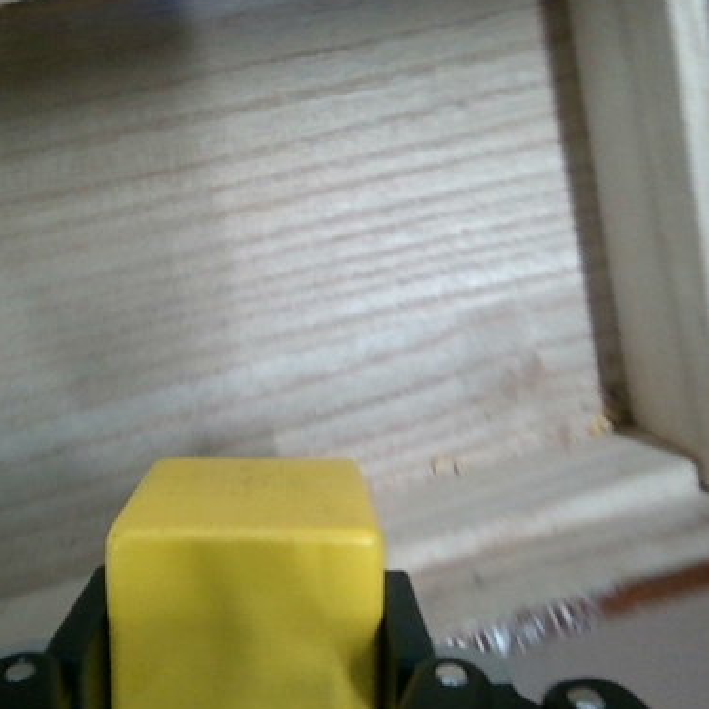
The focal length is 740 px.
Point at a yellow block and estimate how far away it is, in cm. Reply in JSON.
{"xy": [244, 563], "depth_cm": 13.0}
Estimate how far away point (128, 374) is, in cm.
22.8
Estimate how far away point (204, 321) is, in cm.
22.9
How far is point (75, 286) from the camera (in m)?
0.222
